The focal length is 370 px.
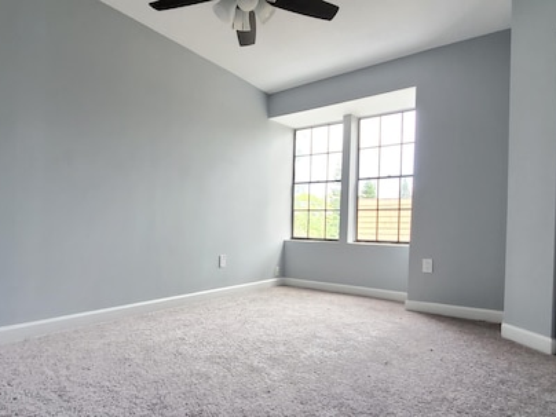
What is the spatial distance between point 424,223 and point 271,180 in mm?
1841

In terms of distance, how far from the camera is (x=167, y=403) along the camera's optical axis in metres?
1.48

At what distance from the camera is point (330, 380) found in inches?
69.5

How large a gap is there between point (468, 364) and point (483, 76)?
2.32 meters

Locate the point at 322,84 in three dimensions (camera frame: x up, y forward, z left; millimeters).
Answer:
(1366, 4094, -487)

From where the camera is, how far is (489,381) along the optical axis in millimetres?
1813

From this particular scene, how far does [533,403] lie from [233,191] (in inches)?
117

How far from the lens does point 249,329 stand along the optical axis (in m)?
2.59

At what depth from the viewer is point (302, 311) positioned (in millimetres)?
3185

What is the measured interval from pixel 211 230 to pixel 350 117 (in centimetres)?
204

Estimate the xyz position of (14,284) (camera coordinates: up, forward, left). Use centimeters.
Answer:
(-46, 221, 162)

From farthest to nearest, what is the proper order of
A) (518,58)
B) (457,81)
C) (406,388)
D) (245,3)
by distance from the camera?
(457,81), (518,58), (245,3), (406,388)

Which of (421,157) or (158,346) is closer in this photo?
(158,346)

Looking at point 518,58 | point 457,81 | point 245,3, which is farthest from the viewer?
point 457,81

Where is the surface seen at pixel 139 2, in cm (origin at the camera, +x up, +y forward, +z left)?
(152, 269, 102)

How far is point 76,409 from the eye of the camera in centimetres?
141

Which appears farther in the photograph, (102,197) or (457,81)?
(457,81)

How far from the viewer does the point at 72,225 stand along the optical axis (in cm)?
251

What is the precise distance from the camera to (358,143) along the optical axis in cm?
433

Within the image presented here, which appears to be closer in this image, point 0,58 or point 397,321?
point 0,58

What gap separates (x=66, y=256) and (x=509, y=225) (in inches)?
120

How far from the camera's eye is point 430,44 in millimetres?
3316

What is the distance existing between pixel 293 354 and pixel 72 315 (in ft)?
5.09
